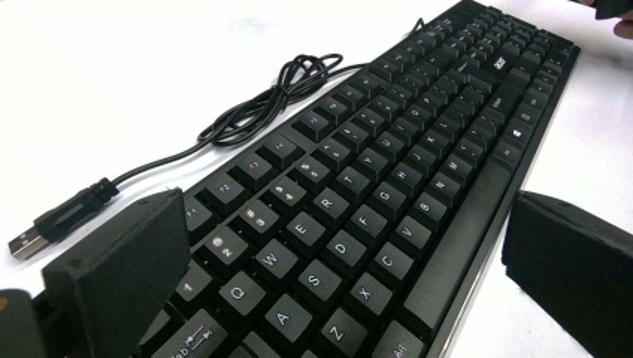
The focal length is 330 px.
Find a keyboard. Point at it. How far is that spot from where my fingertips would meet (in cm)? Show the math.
Where the fingertips would meet: pixel (344, 200), depth ≈ 11.4 cm
Keyboard: pixel (345, 220), depth ≈ 15.5 cm
Ahead = object depth - fingertip depth = 15.5 - 11.4 = 4.1 cm
Right of the fingertips ≈ 0.4 cm
Down from the fingertips ≈ 1.2 cm
Distance = √(ahead² + right² + down²) = √(4.1² + 0.4² + 1.2²) = 4.3 cm
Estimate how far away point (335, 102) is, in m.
0.202
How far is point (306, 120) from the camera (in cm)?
18.8
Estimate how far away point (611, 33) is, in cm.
39.2
